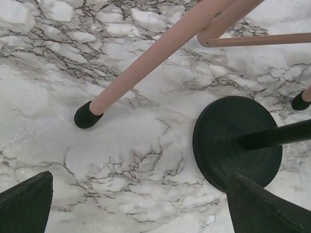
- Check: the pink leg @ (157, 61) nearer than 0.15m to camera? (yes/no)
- no
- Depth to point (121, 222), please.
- approximately 26.4cm
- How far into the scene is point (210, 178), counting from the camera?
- approximately 29.9cm
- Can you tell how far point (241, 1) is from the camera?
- approximately 25.5cm
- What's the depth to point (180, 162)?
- approximately 29.9cm
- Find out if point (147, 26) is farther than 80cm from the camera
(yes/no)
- no
